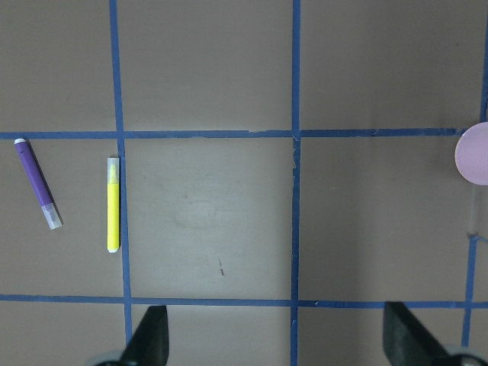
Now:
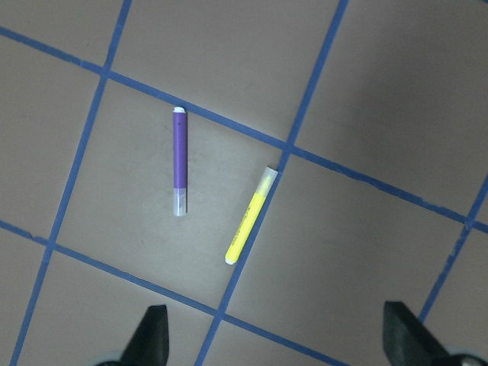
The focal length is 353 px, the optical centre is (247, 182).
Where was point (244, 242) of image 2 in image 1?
[117, 228]
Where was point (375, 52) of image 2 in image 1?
[153, 28]
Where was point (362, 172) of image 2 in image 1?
[188, 129]
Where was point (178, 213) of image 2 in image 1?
[54, 226]
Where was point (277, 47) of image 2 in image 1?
[75, 57]
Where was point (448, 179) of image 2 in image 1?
[260, 105]
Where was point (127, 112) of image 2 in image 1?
out of view
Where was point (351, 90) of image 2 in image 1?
[148, 66]
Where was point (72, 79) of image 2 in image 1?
out of view
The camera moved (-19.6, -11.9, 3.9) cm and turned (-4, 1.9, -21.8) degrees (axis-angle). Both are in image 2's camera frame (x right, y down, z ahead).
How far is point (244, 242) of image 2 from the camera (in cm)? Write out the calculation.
Same point in image 1: (117, 228)
Lens distortion: small
With the camera's turn undone = (117, 228) rotated by (4, -1.9, 21.8) degrees = (101, 150)
Parallax in x = 101 − 244 = -143 px
Pixels from centre = 101 − 247 = -146 px
Depth = (focal length × move right − pixels from centre × move ahead) ÷ parallax = (353 × (-19.6) − (-146) × 3.9) ÷ (-143) = (-6918.8 − (-569.4)) ÷ (-143) = -6349.4 ÷ (-143) = 44.4 cm
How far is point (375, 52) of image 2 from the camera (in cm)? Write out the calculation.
Same point in image 1: (153, 28)
Lens distortion: small
With the camera's turn undone = (153, 28) rotated by (4, -1.9, 21.8) degrees = (209, -31)
Parallax in x = 209 − 375 = -166 px
Pixels from centre = 209 − 247 = -38 px
Depth = (focal length × move right − pixels from centre × move ahead) ÷ parallax = (353 × (-19.6) − (-38) × 3.9) ÷ (-166) = (-6918.8 − (-148.2)) ÷ (-166) = -6770.6 ÷ (-166) = 40.8 cm
